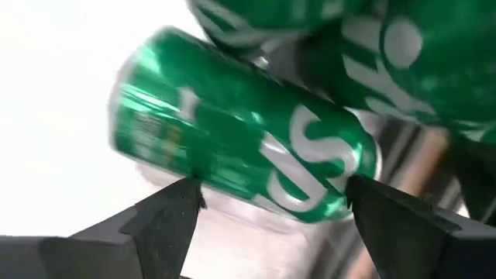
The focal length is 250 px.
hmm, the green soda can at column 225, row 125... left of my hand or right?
Left.
